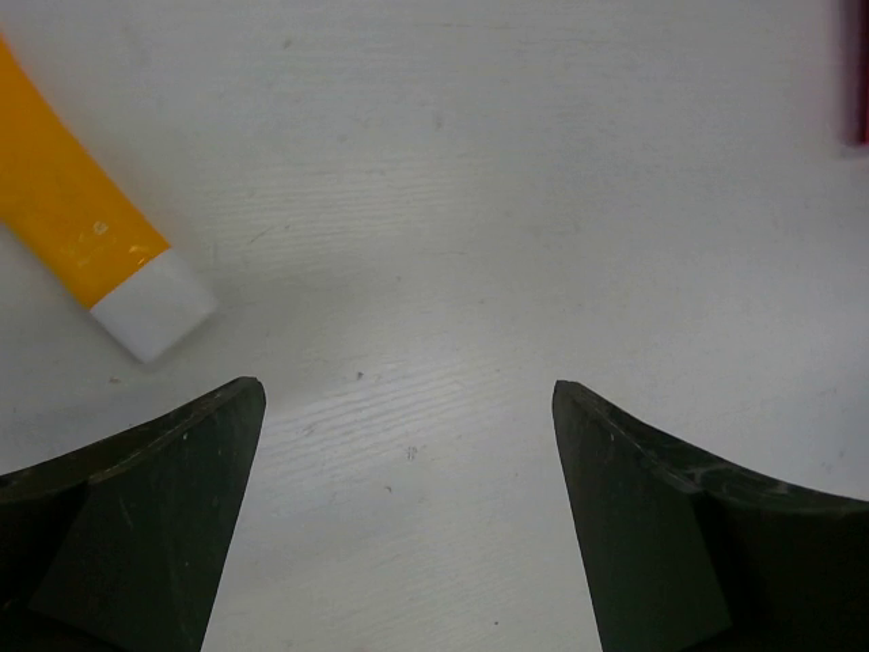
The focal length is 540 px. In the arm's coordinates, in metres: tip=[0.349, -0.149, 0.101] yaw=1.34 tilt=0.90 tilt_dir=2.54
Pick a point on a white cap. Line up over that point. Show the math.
White cap: pixel (160, 302)
Going straight down, the gripper lands at: (331, 358)
Offset right in the picture ≈ -0.063 m
Offset up in the picture ≈ 0.024 m
Picture right, in the arm's axes = (cos(yaw), sin(yaw)) = (cos(1.34), sin(1.34)) = (0.229, 0.973)
Picture up, in the arm's axes = (-sin(yaw), cos(yaw)) = (-0.973, 0.229)
Move = offset right × picture right + offset up × picture up = -0.063 × (0.229, 0.973) + 0.024 × (-0.973, 0.229) = (-0.038, -0.056) m
Goal = tip + move = (0.349, -0.149) + (-0.038, -0.056) = (0.311, -0.205) m
Length of the move = √((-0.038)² + (-0.056)²) = 0.068 m
Already lined up (within 0.02 m)? 0.068 ≥ 0.02, so no
